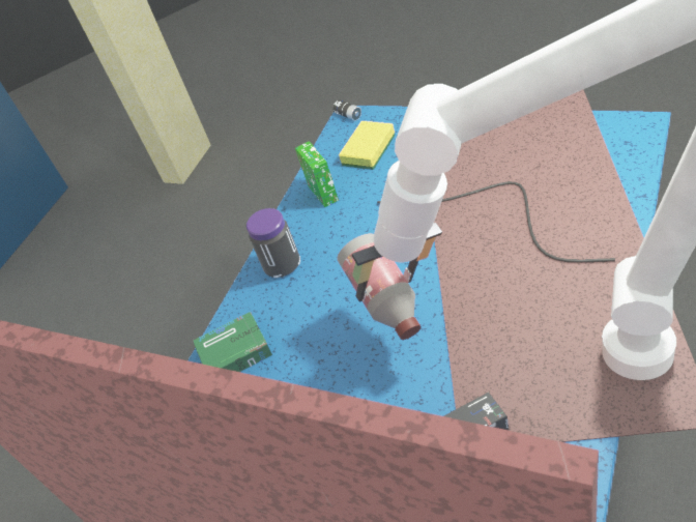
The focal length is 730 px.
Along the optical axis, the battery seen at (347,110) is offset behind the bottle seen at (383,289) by 17.3 inches.
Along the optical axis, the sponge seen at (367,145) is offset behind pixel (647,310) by 18.4 inches.
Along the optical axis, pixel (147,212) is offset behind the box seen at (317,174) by 56.4 inches.
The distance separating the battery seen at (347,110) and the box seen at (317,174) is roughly 9.3 inches.
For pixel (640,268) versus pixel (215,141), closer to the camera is pixel (640,268).
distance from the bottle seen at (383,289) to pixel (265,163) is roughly 71.1 inches
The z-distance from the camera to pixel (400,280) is 36.1 inches.
